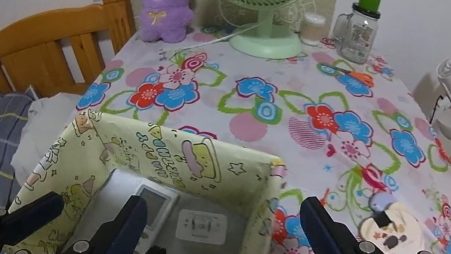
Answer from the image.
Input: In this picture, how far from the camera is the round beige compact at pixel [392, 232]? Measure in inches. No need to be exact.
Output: Somewhere near 7 inches.
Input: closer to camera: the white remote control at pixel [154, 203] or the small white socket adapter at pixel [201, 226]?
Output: I'd say the small white socket adapter.
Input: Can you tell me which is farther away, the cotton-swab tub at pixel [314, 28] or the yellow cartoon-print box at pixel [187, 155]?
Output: My answer is the cotton-swab tub.
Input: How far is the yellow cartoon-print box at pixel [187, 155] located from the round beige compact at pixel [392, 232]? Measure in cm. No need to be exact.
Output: The distance is about 24 centimetres.
